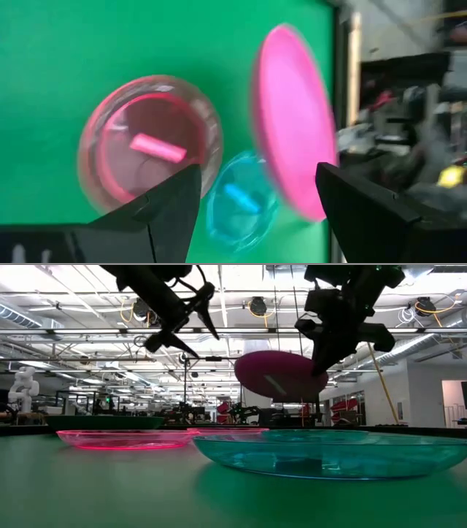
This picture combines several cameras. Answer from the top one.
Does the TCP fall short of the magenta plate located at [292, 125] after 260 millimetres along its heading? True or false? false
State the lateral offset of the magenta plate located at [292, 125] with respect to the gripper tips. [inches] right by 2.0 inches
